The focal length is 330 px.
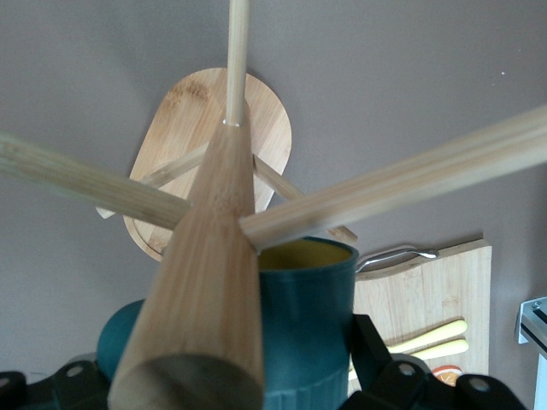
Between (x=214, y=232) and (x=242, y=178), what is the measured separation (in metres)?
0.04

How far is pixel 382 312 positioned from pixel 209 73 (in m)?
0.34

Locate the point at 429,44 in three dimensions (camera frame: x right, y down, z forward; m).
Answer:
(0.140, -0.150, 0.300)

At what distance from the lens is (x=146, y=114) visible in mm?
308

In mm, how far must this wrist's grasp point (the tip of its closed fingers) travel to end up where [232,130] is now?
106

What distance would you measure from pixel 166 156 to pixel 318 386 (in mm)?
257

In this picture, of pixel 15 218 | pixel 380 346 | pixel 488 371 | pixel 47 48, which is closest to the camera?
pixel 380 346

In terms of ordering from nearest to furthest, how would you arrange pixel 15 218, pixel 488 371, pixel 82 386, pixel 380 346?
1. pixel 82 386
2. pixel 380 346
3. pixel 15 218
4. pixel 488 371

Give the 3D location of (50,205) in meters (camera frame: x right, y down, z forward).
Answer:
(-0.232, -0.003, 0.338)

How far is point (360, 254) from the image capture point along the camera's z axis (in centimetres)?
39.2

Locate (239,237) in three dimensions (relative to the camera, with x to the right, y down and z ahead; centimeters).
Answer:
(-0.9, 0.7, 8.3)

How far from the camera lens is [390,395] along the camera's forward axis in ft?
0.30

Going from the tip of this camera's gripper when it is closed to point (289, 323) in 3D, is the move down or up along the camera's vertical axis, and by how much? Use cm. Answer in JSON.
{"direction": "up", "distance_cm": 2.3}

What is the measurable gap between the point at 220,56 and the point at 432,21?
192 mm

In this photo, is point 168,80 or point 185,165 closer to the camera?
point 185,165

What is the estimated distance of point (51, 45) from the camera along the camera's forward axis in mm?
278

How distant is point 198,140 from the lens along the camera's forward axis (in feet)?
1.02

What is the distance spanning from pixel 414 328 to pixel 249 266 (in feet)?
1.38

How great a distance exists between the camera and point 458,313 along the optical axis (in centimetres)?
42.2

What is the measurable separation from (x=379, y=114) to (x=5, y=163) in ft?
1.01

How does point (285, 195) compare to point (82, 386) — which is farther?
point (285, 195)

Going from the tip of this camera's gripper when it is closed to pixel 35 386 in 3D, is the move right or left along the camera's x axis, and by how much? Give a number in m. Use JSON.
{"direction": "left", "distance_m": 0.067}

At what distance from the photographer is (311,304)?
115 mm

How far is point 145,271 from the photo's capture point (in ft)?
1.25

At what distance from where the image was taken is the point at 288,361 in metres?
0.11

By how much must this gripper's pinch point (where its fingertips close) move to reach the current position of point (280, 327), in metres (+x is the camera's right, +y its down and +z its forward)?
(0.012, -0.022, -0.052)

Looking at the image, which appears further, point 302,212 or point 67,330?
point 67,330
